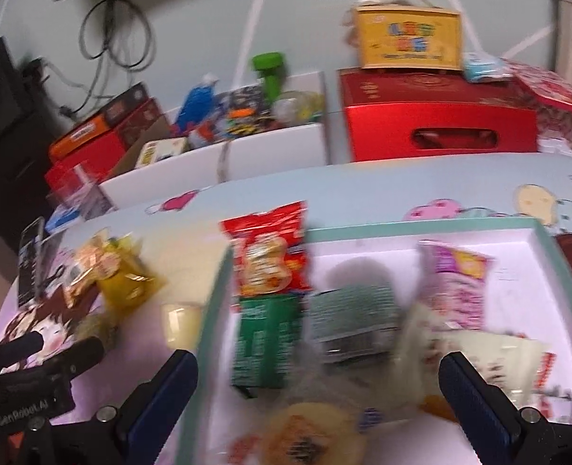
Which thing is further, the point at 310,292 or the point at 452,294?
the point at 310,292

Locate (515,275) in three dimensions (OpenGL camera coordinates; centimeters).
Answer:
(19.4, -3.1, -19.0)

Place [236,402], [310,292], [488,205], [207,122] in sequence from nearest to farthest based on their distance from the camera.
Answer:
[236,402] < [310,292] < [488,205] < [207,122]

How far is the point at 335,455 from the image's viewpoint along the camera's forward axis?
0.109 m

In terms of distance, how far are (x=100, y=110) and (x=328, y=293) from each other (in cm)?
61.4

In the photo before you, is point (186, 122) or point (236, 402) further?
point (186, 122)

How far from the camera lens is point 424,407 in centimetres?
11.3

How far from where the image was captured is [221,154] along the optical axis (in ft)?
1.344

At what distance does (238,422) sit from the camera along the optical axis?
0.564 feet

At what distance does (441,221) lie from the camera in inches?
8.70

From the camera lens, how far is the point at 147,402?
0.068 m

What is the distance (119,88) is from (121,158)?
26.9 cm

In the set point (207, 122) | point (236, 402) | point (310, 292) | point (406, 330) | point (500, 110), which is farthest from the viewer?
point (207, 122)

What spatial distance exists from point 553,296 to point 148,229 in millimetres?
464

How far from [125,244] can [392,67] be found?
0.549 meters

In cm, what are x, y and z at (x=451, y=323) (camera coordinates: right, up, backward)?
(9.3, -5.0, -13.9)

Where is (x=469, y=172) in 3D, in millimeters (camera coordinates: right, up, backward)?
(218, 79, -296)

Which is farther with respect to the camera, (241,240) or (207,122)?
(207,122)

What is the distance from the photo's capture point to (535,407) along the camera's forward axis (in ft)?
0.323

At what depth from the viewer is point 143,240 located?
13.91 inches

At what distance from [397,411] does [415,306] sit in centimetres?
6.1

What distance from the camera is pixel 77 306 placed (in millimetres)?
303

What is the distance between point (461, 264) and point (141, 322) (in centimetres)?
29.1
